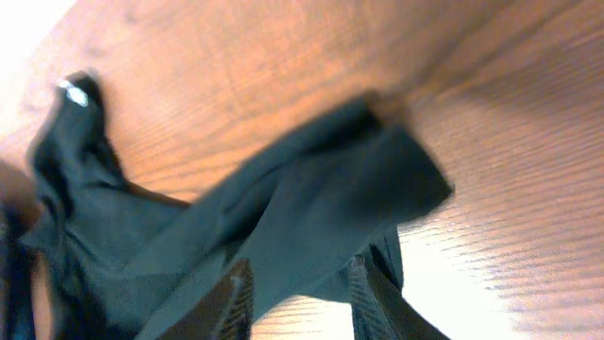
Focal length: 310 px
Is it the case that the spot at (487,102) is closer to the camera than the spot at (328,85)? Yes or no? yes
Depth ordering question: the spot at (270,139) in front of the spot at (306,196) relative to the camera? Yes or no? no
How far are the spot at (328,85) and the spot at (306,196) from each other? approx. 9.4 cm
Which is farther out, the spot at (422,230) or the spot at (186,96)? the spot at (186,96)
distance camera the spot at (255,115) approx. 28.9 cm
